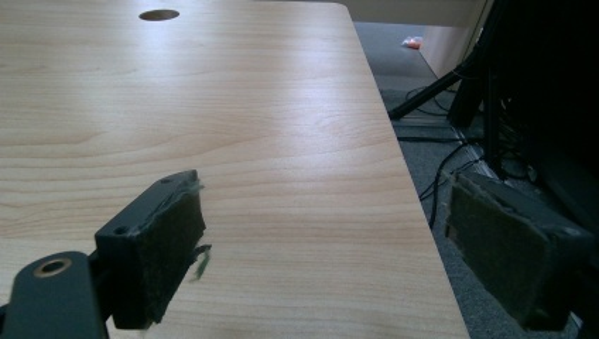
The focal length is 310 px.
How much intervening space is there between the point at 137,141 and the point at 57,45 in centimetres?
21.3

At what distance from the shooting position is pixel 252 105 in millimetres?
235

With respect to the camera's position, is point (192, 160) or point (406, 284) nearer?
point (406, 284)

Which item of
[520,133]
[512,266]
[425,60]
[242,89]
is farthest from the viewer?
[425,60]

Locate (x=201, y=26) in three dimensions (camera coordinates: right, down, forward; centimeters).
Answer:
(-11.8, -17.3, 37.0)

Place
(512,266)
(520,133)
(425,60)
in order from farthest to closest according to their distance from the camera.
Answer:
(425,60) → (520,133) → (512,266)

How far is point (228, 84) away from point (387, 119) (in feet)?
0.443

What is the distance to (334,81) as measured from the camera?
27.0 centimetres

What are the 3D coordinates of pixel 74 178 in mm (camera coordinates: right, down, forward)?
(-126, 5, 171)

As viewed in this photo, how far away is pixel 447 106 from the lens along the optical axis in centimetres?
162.6

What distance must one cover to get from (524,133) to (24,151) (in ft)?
4.883

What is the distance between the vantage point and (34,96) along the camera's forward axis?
9.25 inches

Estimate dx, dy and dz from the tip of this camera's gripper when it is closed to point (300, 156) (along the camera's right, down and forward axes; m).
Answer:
(-0.008, -0.015, 0.080)

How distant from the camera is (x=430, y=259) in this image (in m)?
0.139

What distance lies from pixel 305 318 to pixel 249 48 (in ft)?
0.916

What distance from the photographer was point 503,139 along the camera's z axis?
1290mm

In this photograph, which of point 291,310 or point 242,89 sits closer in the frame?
point 291,310

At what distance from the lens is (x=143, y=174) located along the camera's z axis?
175 millimetres

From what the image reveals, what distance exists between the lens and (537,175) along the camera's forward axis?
119.9cm

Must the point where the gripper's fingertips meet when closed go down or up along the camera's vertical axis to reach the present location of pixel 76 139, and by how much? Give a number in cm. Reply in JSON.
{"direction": "up", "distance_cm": 2.6}

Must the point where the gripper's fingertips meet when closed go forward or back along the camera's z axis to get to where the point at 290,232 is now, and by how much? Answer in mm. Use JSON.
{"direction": "forward", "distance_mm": 36}

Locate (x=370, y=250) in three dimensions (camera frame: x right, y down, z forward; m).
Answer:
(0.033, 0.038, 0.142)

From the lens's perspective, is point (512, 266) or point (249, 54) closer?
point (512, 266)

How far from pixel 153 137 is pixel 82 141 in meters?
0.044

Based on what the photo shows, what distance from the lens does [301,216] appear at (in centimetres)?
15.6

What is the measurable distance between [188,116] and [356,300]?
16.9 centimetres

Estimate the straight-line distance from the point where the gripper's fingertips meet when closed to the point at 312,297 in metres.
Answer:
0.047
